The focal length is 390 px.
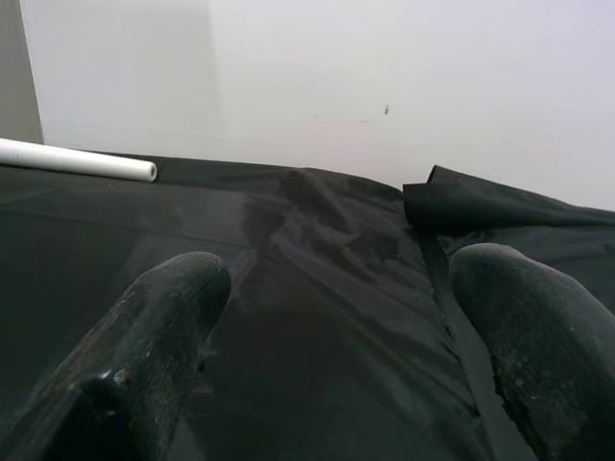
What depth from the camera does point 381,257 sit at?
342 millimetres

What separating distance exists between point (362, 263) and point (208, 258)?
0.244m

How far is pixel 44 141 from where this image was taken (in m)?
0.624

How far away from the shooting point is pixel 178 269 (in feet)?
0.273

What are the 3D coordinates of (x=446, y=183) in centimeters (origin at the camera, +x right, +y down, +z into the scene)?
(14.8, -4.4, 41.5)

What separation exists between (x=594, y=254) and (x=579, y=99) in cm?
29.3

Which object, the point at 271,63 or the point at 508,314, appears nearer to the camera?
the point at 508,314

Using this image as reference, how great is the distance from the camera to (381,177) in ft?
1.867

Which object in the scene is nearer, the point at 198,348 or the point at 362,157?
the point at 198,348

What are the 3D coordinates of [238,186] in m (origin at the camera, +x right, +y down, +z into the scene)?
(-0.083, -0.046, 0.471)

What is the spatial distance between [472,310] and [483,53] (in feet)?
1.709

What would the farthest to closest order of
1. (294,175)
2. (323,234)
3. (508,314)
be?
1. (294,175)
2. (323,234)
3. (508,314)

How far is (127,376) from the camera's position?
0.059 metres

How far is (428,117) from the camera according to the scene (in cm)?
54.0

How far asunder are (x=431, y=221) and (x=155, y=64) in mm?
451

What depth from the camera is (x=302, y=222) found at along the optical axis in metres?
0.382

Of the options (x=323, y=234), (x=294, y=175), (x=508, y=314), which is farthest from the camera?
(x=294, y=175)

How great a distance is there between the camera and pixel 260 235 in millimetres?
336

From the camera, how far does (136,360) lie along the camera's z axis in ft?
0.200

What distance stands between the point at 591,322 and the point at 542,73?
0.556m

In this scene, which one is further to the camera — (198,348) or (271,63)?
(271,63)

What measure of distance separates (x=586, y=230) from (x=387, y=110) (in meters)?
0.293

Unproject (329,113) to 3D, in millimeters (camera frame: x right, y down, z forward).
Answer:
(31, -159, 557)
